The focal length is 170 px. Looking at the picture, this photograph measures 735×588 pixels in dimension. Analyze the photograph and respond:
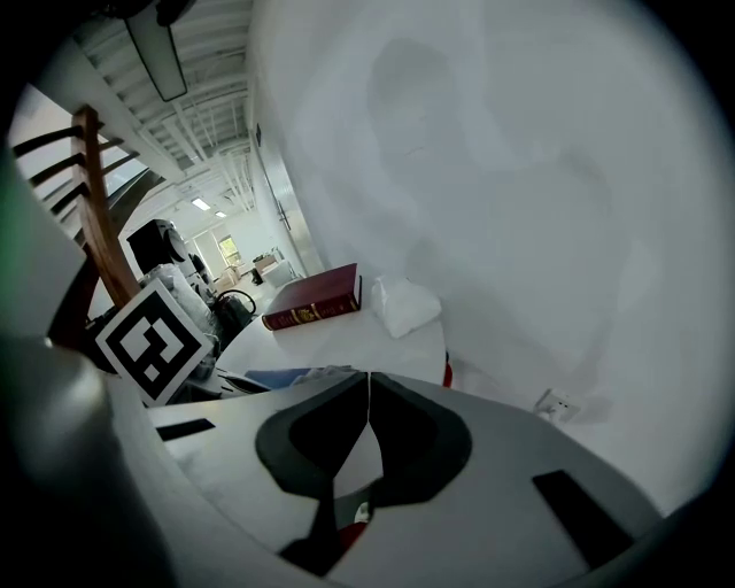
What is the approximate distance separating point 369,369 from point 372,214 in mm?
419

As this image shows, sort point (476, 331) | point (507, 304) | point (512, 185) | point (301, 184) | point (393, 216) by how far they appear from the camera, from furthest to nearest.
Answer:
point (301, 184)
point (393, 216)
point (476, 331)
point (507, 304)
point (512, 185)

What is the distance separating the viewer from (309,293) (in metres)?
0.38

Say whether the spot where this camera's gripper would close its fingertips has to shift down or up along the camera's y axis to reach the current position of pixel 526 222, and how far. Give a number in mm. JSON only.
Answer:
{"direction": "up", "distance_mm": 150}

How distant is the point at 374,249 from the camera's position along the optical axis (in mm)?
571

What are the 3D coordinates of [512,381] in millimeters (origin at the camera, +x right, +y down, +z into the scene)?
(355, 231, 327)

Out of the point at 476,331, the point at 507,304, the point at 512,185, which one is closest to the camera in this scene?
the point at 512,185

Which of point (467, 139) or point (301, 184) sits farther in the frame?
point (301, 184)

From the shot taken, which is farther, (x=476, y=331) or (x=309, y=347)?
(x=476, y=331)

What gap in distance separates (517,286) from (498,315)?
8.0 cm

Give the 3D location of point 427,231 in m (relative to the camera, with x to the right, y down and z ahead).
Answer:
(0.128, -0.125, 0.359)

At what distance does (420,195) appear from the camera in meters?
0.33

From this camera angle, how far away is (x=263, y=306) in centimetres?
252.4

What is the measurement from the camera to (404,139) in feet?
0.91

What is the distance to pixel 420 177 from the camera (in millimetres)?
301

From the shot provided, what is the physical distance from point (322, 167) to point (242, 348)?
0.65 meters

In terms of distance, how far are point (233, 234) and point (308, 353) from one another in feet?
15.76

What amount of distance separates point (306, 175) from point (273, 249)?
4216mm

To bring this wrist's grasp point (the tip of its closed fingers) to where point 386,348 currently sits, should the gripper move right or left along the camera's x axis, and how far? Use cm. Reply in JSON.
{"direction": "right", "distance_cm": 3.2}

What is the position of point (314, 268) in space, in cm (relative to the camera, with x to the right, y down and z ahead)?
(-50.3, -18.7, 153.5)

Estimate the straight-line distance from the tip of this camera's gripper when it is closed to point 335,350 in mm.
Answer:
179

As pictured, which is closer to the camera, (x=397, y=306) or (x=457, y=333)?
(x=397, y=306)

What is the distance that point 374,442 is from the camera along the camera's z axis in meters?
0.14

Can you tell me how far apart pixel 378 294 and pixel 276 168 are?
1.42 meters

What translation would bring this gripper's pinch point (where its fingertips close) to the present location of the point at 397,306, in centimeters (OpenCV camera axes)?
(5.0, -2.7, 15.4)

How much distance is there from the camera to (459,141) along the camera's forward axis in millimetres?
206

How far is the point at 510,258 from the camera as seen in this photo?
23.9cm
